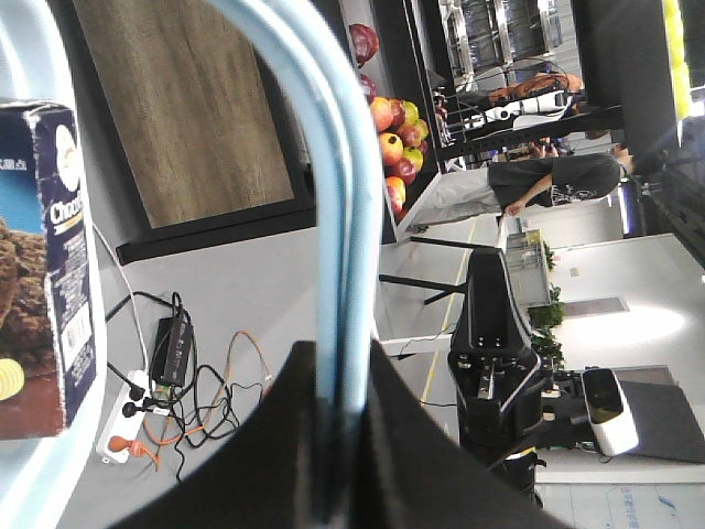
Query: What is the range offset of the surface at (183,313) behind the surface at (102,201)? (Unit: m) Tell me briefly.
Result: Roughly 0.20 metres.
Query: Assess if the surface at (315,345) is at a larger distance from the camera than the surface at (104,120).
Result: No
Query: How much is the distance from the surface at (241,304) to the surface at (183,313)? (Unit: m) Tell me briefly.
Result: Around 0.40 metres, point to point.
Query: How far does the surface at (241,304) lie from the point of view of this shot? (Unit: m) Tell me briefly.
Result: Roughly 1.94 metres from the viewpoint.
Query: For this photo, is the surface at (538,384) or the surface at (134,160) closer to the camera? Tell me briefly.
Result: Going with the surface at (538,384).
Query: The surface at (104,120) is how far from the surface at (538,384)? (Unit: m) Tell me briefly.
Result: About 1.20 metres apart.
